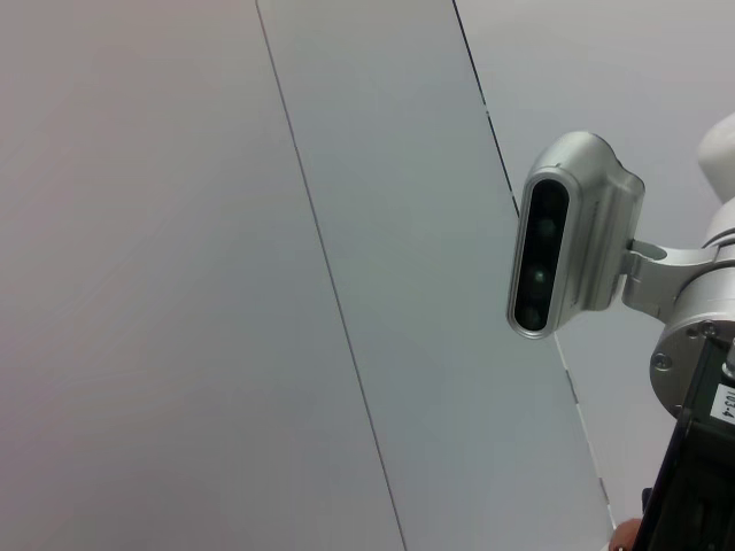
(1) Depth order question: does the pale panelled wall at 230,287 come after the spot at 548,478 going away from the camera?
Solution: no
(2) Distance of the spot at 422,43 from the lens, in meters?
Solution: 0.853 meters
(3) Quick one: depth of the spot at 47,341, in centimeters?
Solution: 46.0 centimeters
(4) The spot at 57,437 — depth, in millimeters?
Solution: 452 millimeters
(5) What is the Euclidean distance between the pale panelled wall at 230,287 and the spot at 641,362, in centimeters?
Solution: 53.6 centimeters
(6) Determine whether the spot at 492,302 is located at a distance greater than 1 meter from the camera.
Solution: no
